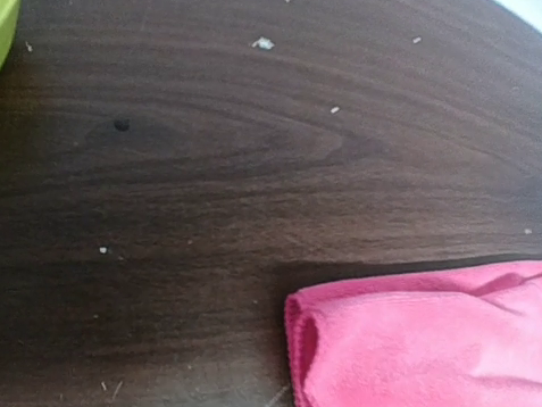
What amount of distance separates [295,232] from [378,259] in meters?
0.051

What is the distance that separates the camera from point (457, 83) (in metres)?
0.277

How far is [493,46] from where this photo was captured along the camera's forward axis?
13.06 inches

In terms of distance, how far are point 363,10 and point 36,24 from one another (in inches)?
8.44

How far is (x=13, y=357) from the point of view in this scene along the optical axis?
0.392ft

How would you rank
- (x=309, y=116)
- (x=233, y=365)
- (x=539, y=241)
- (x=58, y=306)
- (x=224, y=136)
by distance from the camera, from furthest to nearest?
(x=539, y=241)
(x=309, y=116)
(x=224, y=136)
(x=233, y=365)
(x=58, y=306)

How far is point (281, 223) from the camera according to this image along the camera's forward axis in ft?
0.594

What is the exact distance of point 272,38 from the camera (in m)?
0.211

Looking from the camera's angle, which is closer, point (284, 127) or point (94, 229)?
point (94, 229)

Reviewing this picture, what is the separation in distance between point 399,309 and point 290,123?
11.0 cm

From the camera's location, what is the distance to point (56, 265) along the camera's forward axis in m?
0.137

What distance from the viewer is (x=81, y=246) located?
0.469 feet

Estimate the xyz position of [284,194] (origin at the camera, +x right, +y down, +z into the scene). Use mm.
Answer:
(7, -4, 186)

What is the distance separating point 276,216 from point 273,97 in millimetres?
65

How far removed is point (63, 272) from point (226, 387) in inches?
3.33

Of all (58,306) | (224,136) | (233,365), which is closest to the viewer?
(58,306)

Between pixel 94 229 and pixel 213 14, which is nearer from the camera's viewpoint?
pixel 94 229

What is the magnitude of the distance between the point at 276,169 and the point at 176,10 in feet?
0.350

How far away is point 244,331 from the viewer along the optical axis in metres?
0.160

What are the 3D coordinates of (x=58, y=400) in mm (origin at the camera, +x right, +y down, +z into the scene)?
(-85, 77, 122)

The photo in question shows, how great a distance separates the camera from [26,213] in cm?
13.7

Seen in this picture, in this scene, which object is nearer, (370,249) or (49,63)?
(49,63)

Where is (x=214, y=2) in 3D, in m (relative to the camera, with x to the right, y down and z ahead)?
(-0.032, -0.118, 0.203)
